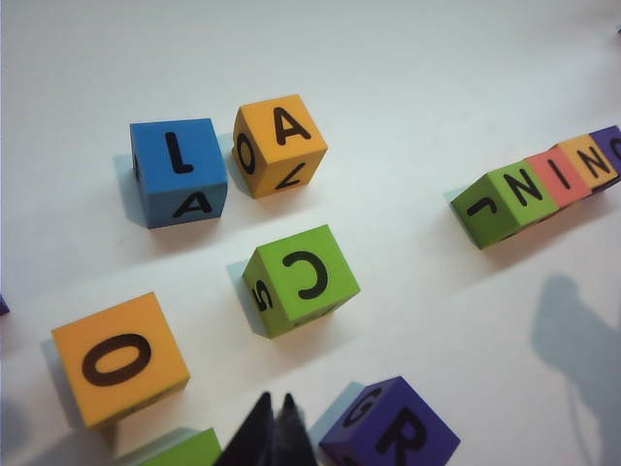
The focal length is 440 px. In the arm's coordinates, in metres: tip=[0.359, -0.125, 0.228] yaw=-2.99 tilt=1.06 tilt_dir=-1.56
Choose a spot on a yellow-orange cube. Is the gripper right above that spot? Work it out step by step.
Yellow-orange cube: pixel (121, 358)
Going straight down, the gripper lands at: (214, 464)
Gap right in the picture ~ -0.054 m
Gap up in the picture ~ 0.041 m
Picture right, in the arm's axes = (cos(yaw), sin(yaw)) = (cos(-2.99), sin(-2.99)) = (-0.989, -0.151)
Picture up, in the arm's axes = (-sin(yaw), cos(yaw)) = (0.151, -0.989)
Move = gap right * picture right + gap up * picture up = -0.054 * (-0.989, -0.151) + 0.041 * (0.151, -0.989) = (0.060, -0.032) m
Target = tip + move = (0.359, -0.125) + (0.060, -0.032) = (0.419, -0.157) m
Distance to move = sqrt(0.060**2 + (-0.032)**2) = 0.068 m
Lined up (within 0.02 m)? 0.068 >= 0.02, so no
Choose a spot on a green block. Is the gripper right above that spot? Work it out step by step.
Green block: pixel (298, 277)
Going straight down, the gripper lands at: (214, 464)
Gap right in the picture ~ 0.032 m
Gap up in the picture ~ 0.097 m
Picture right, in the arm's axes = (cos(yaw), sin(yaw)) = (cos(-2.99), sin(-2.99)) = (-0.989, -0.151)
Picture up, in the arm's axes = (-sin(yaw), cos(yaw)) = (0.151, -0.989)
Move = gap right * picture right + gap up * picture up = 0.032 * (-0.989, -0.151) + 0.097 * (0.151, -0.989) = (-0.017, -0.101) m
Target = tip + move = (0.359, -0.125) + (-0.017, -0.101) = (0.342, -0.226) m
Distance to move = sqrt((-0.017)**2 + (-0.101)**2) = 0.102 m
Lined up (within 0.02 m)? 0.102 >= 0.02, so no
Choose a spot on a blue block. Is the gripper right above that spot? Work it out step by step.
Blue block: pixel (179, 170)
Going straight down, the gripper lands at: (214, 464)
Gap right in the picture ~ -0.047 m
Gap up in the picture ~ 0.155 m
Picture right, in the arm's axes = (cos(yaw), sin(yaw)) = (cos(-2.99), sin(-2.99)) = (-0.989, -0.151)
Picture up, in the arm's axes = (-sin(yaw), cos(yaw)) = (0.151, -0.989)
Move = gap right * picture right + gap up * picture up = -0.047 * (-0.989, -0.151) + 0.155 * (0.151, -0.989) = (0.070, -0.146) m
Target = tip + move = (0.359, -0.125) + (0.070, -0.146) = (0.429, -0.271) m
Distance to move = sqrt(0.070**2 + (-0.146)**2) = 0.162 m
Lined up (within 0.02 m)? 0.162 >= 0.02, so no
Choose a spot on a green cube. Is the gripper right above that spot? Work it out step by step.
Green cube: pixel (199, 450)
Going straight down, the gripper lands at: (214, 464)
Gap right in the picture ~ -0.011 m
Gap up in the picture ~ 0.003 m
Picture right, in the arm's axes = (cos(yaw), sin(yaw)) = (cos(-2.99), sin(-2.99)) = (-0.989, -0.151)
Picture up, in the arm's axes = (-sin(yaw), cos(yaw)) = (0.151, -0.989)
Move = gap right * picture right + gap up * picture up = -0.011 * (-0.989, -0.151) + 0.003 * (0.151, -0.989) = (0.011, -0.001) m
Target = tip + move = (0.359, -0.125) + (0.011, -0.001) = (0.370, -0.126) m
Distance to move = sqrt(0.011**2 + (-0.001)**2) = 0.011 m
Lined up (within 0.02 m)? 0.011 < 0.02, so yes
